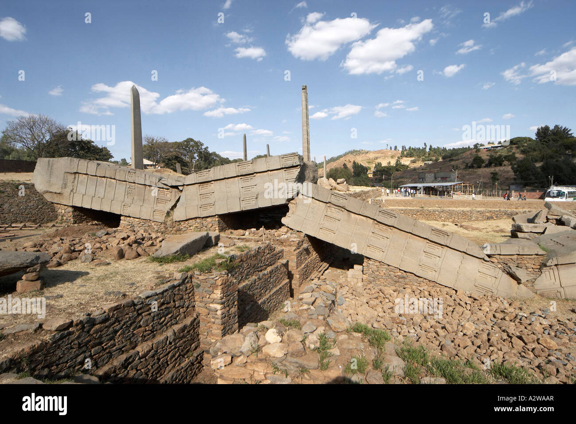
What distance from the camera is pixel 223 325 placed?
598 cm

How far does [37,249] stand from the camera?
752cm

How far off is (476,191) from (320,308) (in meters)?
37.5

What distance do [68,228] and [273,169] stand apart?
7.96 m

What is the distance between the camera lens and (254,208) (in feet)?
33.8

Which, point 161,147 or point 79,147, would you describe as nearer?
point 79,147

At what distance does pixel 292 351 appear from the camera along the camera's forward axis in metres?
4.95

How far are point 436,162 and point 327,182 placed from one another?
1928 inches

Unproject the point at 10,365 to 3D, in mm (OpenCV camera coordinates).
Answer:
(-3192, 1763, 3273)

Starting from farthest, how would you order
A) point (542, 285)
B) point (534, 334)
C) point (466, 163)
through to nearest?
point (466, 163) → point (542, 285) → point (534, 334)

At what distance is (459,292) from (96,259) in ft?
33.5

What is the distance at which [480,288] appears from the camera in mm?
8648

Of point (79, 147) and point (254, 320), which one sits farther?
point (79, 147)

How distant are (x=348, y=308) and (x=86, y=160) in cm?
1148

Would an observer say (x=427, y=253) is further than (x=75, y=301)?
Yes

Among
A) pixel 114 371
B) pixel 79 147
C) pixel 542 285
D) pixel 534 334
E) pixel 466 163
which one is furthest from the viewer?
pixel 466 163

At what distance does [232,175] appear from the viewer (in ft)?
33.7

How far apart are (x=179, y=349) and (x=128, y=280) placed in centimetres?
175

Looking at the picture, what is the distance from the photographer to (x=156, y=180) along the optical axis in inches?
423

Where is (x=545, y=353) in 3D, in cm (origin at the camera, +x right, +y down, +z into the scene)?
(505, 277, 557)

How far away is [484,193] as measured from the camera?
113 ft

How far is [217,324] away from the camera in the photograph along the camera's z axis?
19.5 feet

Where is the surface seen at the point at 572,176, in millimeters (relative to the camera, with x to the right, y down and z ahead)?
(35186, -4408, 35125)
